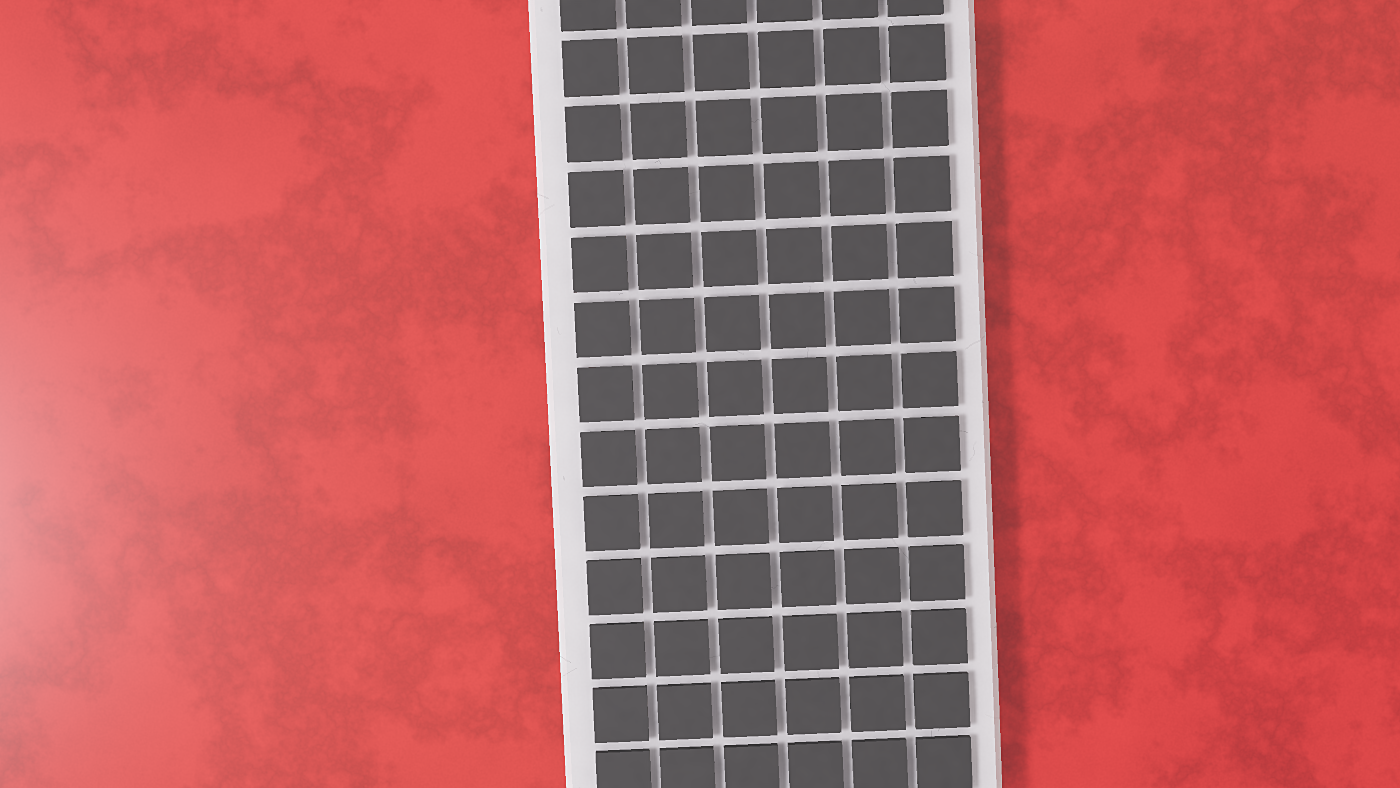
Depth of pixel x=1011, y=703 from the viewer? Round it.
roughly 21in
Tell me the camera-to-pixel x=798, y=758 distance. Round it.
roughly 21in
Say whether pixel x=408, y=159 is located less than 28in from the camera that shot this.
yes
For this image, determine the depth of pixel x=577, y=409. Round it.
roughly 21in
